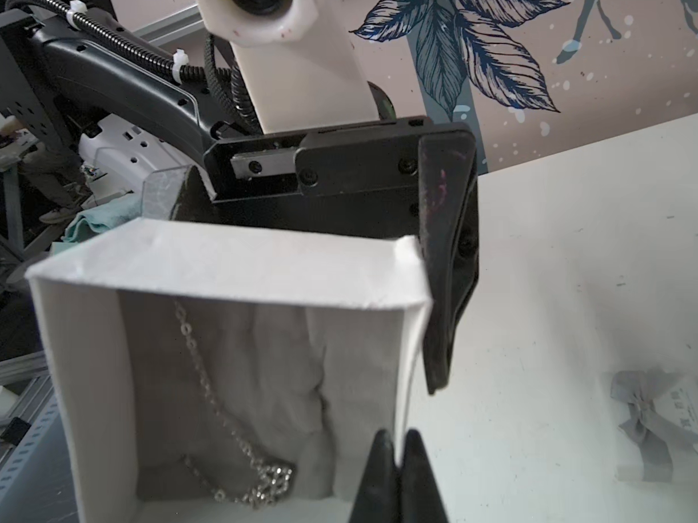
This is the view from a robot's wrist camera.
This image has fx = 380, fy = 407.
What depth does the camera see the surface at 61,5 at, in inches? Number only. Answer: 12.0
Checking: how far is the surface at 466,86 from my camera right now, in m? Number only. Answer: 0.621
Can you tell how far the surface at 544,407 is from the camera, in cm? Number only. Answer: 36.8
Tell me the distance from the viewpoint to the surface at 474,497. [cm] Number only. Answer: 34.9
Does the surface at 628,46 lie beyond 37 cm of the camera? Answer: yes
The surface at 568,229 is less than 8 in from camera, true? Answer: no
